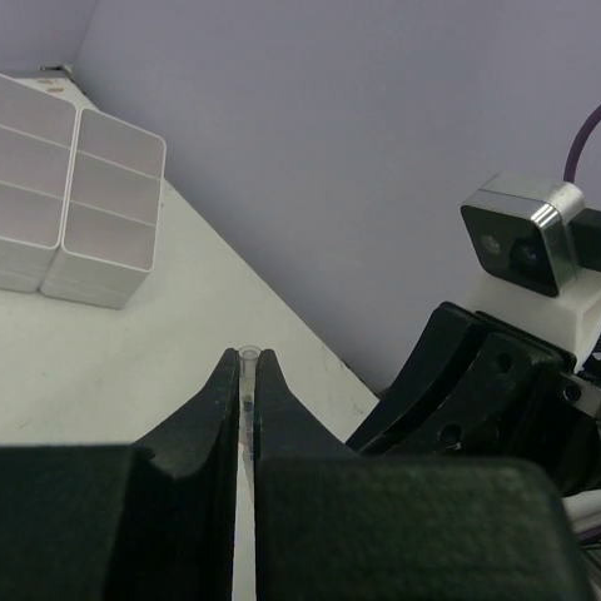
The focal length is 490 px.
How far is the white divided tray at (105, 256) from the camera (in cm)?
52.5
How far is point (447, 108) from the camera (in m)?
0.581
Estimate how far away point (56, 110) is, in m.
0.483
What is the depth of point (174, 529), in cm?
5.0
